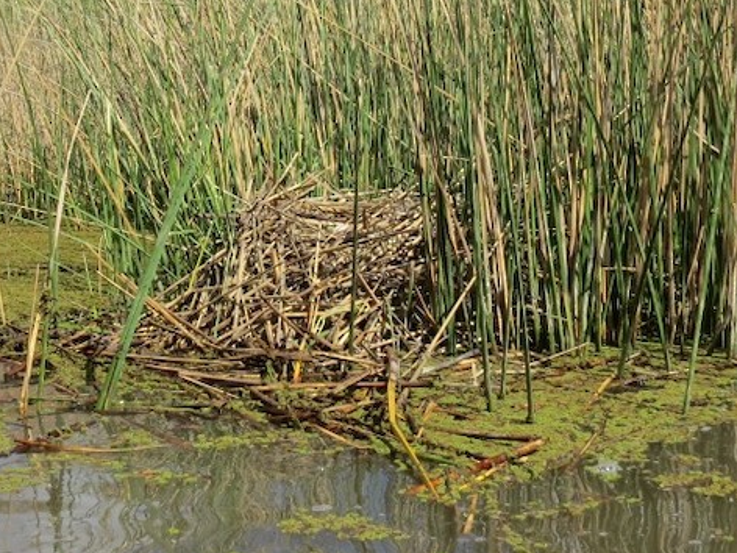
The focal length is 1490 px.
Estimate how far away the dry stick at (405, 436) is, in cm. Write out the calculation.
Endpoints: (388, 376), (435, 494)
Actual size ~ 19.6 cm
Size in pixels = sqrt((435 - 388)**2 + (494 - 376)**2) = 127 px
Depth = focal length * actual size / size in pixels = 1490 * 19.6 / 127 = 230.0 cm
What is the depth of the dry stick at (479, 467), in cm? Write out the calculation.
Endpoints: (430, 494), (544, 439)
Actual size ~ 19.0 cm
Size in pixels = sqrt((544 - 430)**2 + (494 - 439)**2) = 127 px
Depth = focal length * actual size / size in pixels = 1490 * 19.0 / 127 = 222.9 cm
